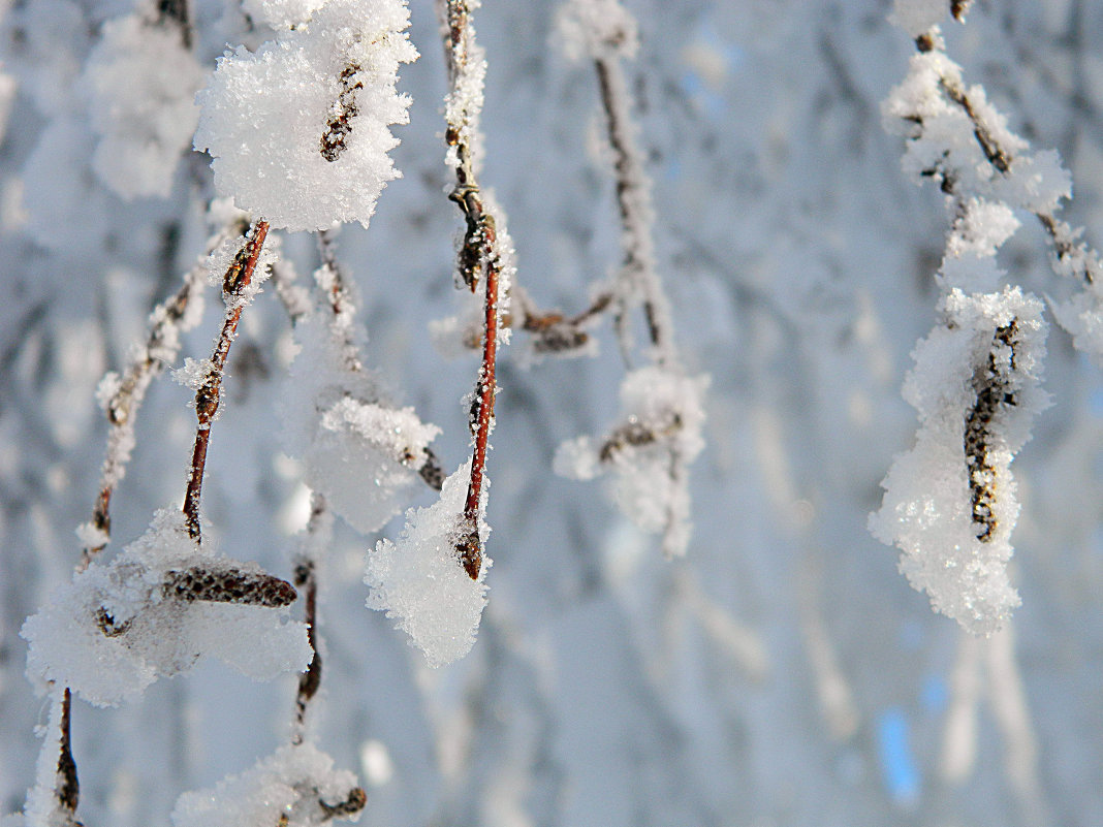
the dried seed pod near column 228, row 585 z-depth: 131 millimeters
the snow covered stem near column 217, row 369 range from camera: 130 millimeters
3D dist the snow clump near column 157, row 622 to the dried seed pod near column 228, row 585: 17 millimeters
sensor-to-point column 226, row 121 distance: 125 millimeters
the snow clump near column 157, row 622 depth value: 137 millimeters
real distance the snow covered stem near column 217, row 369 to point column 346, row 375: 44 millimeters
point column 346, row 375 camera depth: 172 millimeters
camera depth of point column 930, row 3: 170 millimeters
